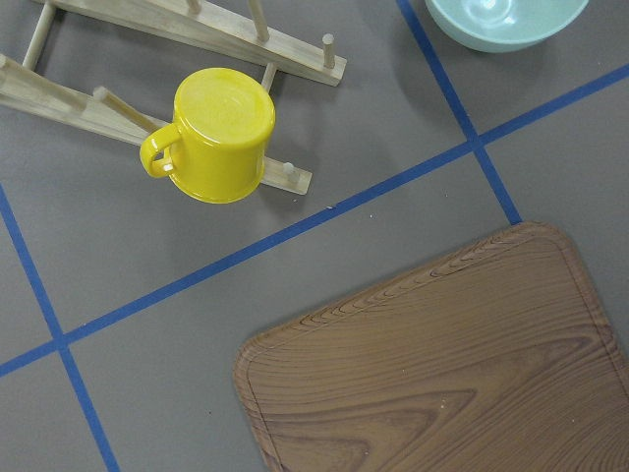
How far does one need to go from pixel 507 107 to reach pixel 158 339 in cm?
36.3

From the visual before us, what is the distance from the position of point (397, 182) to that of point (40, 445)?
0.39m

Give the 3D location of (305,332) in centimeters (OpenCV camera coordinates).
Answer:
(-0.8, 7.8, 37.7)

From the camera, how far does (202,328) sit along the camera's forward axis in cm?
39.5

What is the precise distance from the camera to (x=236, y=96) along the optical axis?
30.3cm

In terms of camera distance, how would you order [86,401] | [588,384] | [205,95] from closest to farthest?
[205,95]
[588,384]
[86,401]

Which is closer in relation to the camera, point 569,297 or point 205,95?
point 205,95

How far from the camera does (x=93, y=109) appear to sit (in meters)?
0.35

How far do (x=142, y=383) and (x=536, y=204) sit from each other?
0.37 m

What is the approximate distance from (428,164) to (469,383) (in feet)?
0.60

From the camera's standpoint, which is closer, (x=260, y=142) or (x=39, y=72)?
(x=260, y=142)

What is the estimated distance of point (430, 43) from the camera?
1.313 feet

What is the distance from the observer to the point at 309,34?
1.333 ft

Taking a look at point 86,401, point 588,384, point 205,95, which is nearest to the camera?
point 205,95

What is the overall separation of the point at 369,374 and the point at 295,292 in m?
0.09

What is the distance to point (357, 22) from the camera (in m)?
0.41

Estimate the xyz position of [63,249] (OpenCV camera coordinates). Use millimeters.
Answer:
(-224, 10, 406)

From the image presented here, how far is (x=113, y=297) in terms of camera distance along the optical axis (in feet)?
1.31

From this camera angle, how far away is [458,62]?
39.9cm

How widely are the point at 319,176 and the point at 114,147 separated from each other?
7.35 inches

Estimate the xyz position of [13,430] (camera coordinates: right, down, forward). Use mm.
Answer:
(-265, 169, 398)

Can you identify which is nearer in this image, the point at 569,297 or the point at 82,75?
the point at 569,297

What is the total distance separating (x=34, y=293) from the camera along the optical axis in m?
0.41
